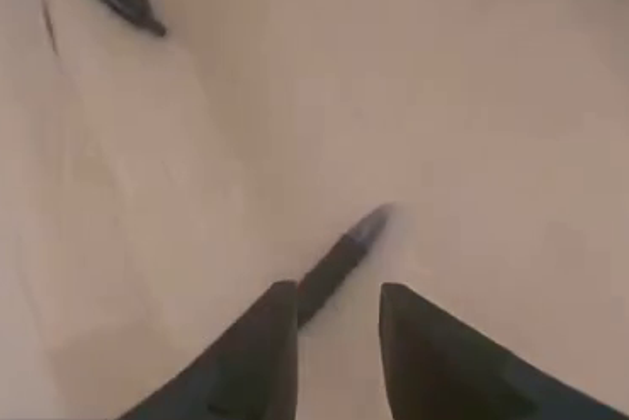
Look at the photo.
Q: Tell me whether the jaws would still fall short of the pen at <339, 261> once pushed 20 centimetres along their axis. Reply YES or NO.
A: NO
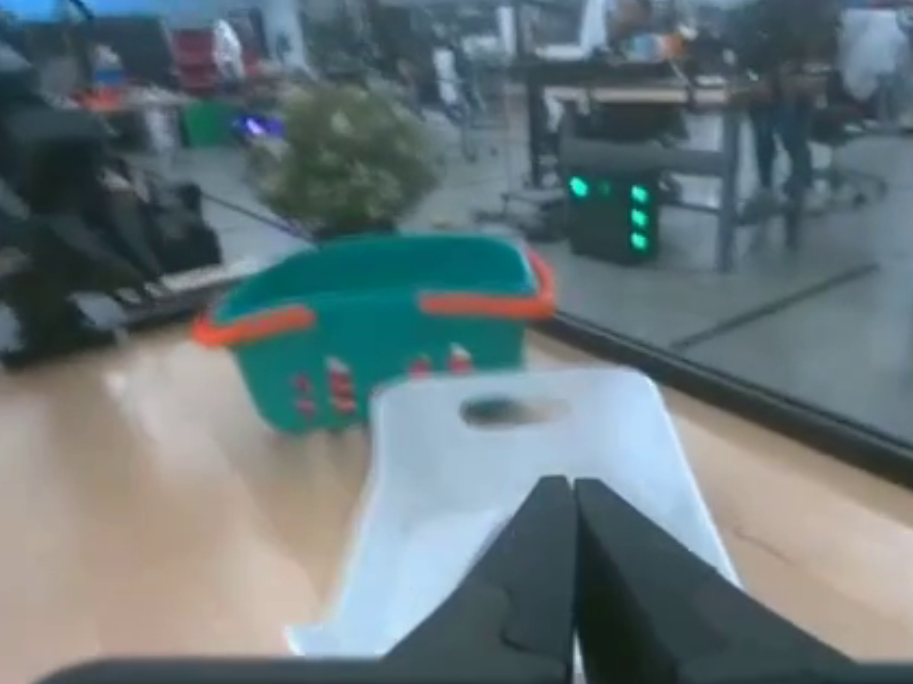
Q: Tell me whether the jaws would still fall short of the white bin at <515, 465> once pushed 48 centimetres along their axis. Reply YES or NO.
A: NO
